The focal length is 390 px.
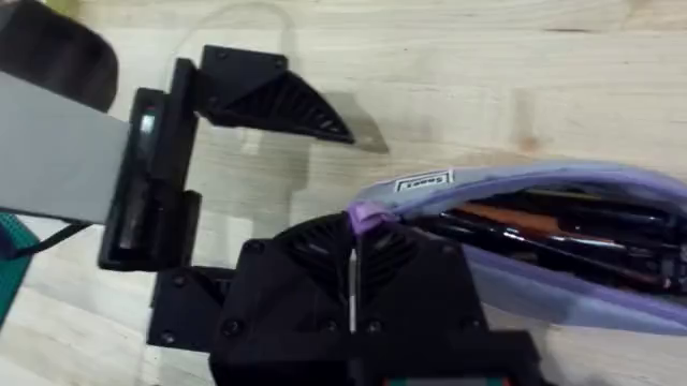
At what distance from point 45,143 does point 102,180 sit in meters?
0.030

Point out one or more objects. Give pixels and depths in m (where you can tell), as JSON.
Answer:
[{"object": "bag", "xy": [537, 271]}, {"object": "black pen", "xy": [537, 246]}, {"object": "orange-red pen", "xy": [515, 219], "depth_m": 0.222}]

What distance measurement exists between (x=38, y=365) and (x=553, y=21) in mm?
625

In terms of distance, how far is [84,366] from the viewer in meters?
0.426

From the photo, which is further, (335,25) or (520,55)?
(335,25)

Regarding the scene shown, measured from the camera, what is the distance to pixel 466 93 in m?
0.306

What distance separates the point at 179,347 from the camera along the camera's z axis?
0.201 metres

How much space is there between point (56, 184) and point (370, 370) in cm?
17.0

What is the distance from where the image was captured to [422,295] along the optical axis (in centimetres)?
12.7

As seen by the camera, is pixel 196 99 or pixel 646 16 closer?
pixel 196 99

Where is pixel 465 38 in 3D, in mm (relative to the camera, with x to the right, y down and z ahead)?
(92, -118, 309)

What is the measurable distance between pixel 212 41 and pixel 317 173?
0.603 ft

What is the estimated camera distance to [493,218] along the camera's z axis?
22.7 centimetres

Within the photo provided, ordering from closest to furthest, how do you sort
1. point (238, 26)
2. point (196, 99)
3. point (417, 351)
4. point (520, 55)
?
point (417, 351)
point (196, 99)
point (520, 55)
point (238, 26)

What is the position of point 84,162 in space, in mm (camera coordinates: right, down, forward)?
(-129, -12, 192)

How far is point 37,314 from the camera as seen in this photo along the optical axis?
458mm

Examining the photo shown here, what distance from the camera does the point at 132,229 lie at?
0.660 feet

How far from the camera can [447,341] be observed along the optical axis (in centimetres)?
10.4
